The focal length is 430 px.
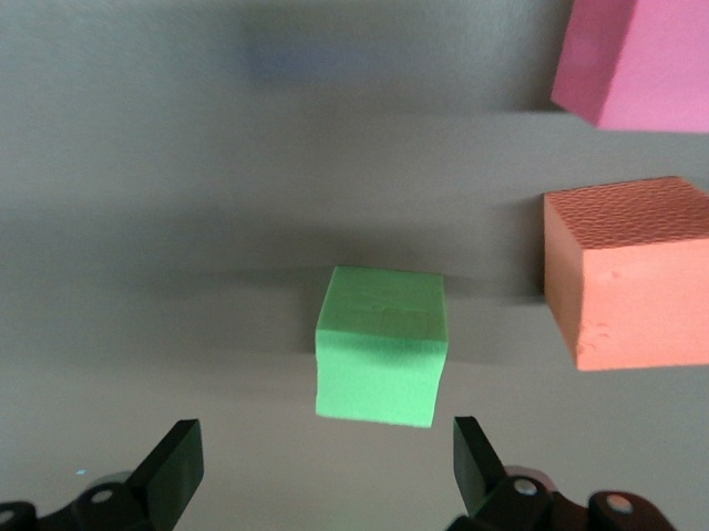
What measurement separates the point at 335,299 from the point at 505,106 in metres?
0.12

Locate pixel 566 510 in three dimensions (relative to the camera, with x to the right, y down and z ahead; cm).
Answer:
(5.0, 5.8, 10.1)

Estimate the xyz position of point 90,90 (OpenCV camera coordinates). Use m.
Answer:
(-0.129, -0.086, 0.205)

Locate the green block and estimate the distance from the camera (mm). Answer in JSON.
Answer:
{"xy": [382, 358], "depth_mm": 198}

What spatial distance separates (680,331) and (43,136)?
312mm

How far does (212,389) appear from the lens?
306mm

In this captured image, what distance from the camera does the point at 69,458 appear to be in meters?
0.38

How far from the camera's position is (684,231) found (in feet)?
0.52

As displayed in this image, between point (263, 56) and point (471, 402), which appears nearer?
point (263, 56)

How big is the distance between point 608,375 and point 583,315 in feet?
0.37

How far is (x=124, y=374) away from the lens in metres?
0.31

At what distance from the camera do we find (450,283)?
9.37 inches

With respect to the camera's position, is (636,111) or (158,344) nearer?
(636,111)

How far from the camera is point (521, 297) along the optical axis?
23.7 cm

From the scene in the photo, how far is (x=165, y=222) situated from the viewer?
0.785 ft

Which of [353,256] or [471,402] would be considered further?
[471,402]

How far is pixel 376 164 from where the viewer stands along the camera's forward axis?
0.21m

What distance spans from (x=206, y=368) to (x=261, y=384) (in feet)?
0.13
